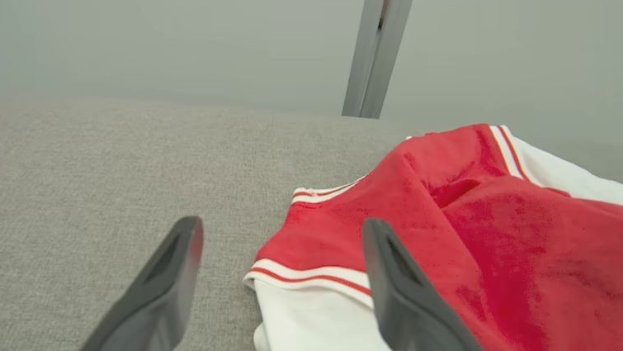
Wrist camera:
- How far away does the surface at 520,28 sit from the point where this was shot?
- About 74.3 centimetres.
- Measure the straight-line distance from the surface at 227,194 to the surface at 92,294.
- About 11.7 centimetres.
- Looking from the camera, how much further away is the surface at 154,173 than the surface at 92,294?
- About 9.9 centimetres.
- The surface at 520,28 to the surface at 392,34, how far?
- About 22.1 centimetres.
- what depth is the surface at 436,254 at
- About 20.1 centimetres.
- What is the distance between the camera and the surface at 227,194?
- About 29.0 centimetres.
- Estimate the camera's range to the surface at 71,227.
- About 23.8 centimetres.
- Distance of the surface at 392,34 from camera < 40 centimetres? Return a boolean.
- False
